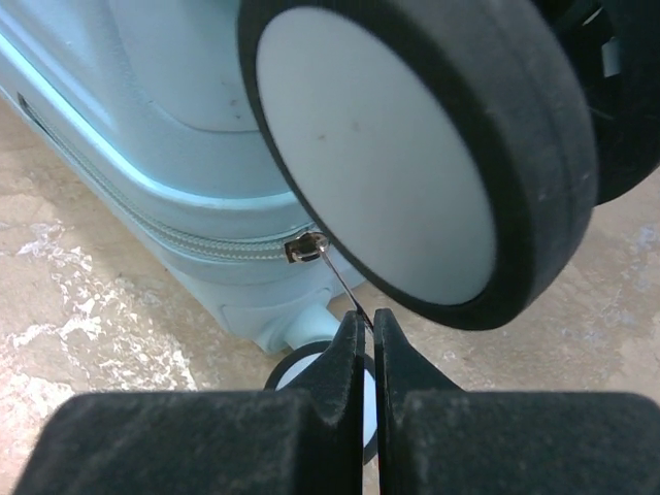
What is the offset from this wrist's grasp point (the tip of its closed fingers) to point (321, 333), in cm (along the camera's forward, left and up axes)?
(6.5, 1.7, -1.2)

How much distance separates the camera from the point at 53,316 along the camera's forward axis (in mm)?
256

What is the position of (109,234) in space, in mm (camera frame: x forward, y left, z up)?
(284, 132, 8)

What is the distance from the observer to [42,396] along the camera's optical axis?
235 millimetres

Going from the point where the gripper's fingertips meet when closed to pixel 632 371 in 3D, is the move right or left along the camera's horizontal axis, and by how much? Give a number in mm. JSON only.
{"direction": "right", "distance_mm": 161}

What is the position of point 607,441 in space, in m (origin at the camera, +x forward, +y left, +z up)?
(0.029, -0.020, -0.014)

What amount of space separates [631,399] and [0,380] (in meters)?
0.28

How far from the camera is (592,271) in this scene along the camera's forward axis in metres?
0.27

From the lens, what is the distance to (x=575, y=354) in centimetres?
24.5

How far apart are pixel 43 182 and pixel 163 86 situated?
0.26 metres

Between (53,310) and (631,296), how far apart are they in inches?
13.43

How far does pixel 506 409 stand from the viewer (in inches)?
1.25

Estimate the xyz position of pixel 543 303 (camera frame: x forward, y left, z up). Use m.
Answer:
(0.261, -0.131, -0.034)

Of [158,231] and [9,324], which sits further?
[9,324]

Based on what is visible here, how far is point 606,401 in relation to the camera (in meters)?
0.03

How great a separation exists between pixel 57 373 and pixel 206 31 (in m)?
0.22

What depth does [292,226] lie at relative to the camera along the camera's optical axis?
133 mm

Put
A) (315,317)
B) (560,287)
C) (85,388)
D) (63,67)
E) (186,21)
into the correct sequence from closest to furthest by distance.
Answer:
(186,21) < (63,67) < (315,317) < (85,388) < (560,287)

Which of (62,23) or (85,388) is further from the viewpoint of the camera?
(85,388)

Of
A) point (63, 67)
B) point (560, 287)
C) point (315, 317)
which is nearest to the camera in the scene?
point (63, 67)

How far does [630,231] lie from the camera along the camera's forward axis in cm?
28.9

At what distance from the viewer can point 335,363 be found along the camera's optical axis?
0.10m

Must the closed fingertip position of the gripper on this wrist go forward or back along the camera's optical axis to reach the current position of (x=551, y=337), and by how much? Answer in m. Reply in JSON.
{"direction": "forward", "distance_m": 0.103}

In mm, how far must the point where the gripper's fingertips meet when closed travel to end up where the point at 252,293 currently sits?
50

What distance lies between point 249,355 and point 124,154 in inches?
5.85

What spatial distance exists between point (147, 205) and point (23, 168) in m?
0.24

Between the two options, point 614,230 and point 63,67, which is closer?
point 63,67
